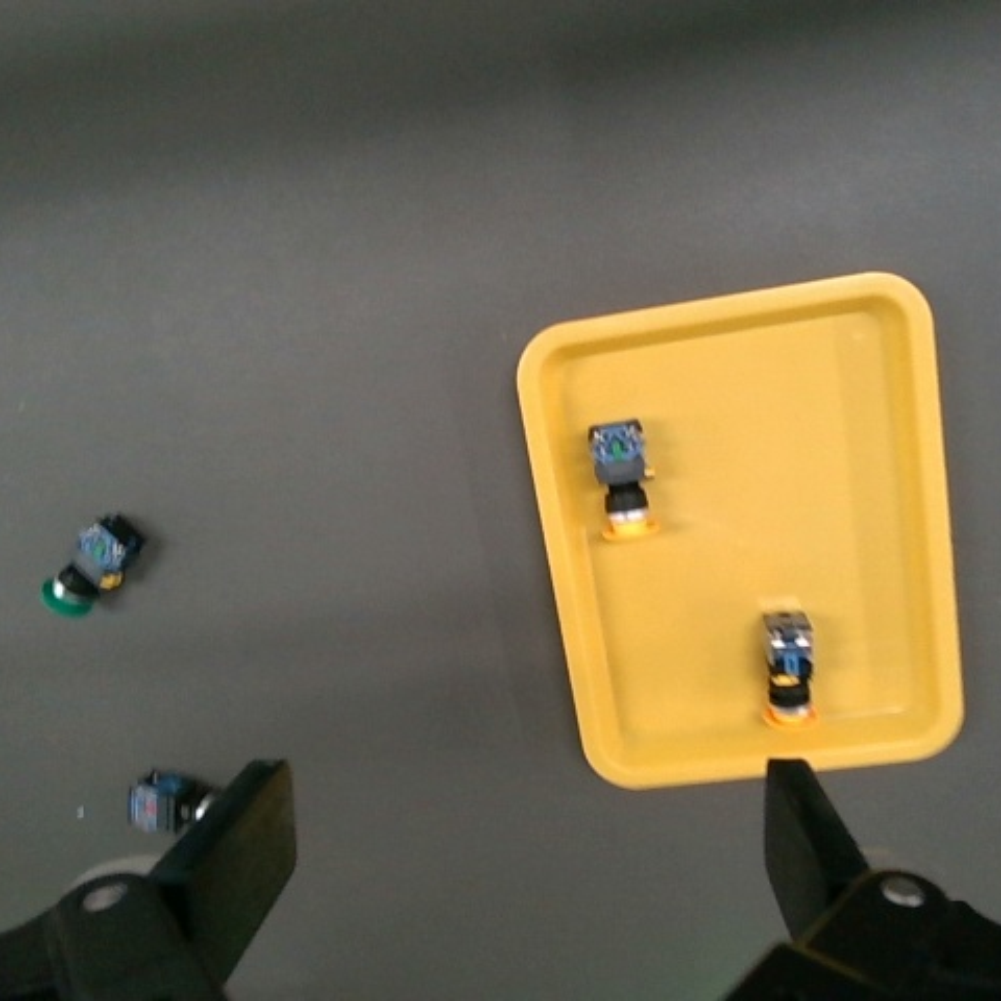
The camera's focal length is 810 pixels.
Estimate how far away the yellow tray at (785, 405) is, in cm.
53.3
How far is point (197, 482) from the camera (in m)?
0.603
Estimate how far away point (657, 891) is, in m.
0.634
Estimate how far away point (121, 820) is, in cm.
67.4
